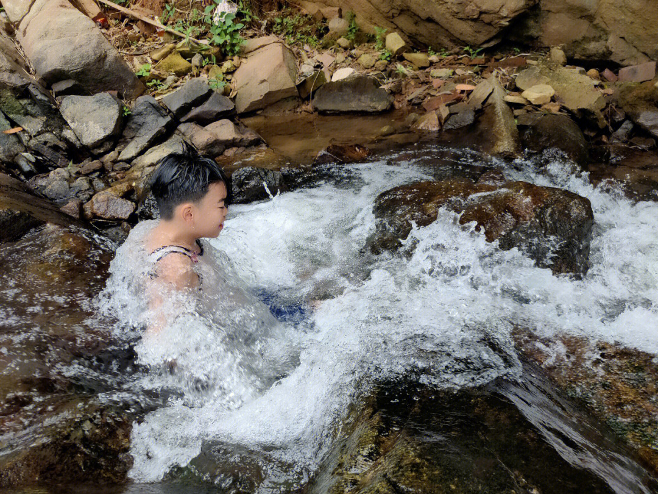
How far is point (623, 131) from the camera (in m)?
5.801
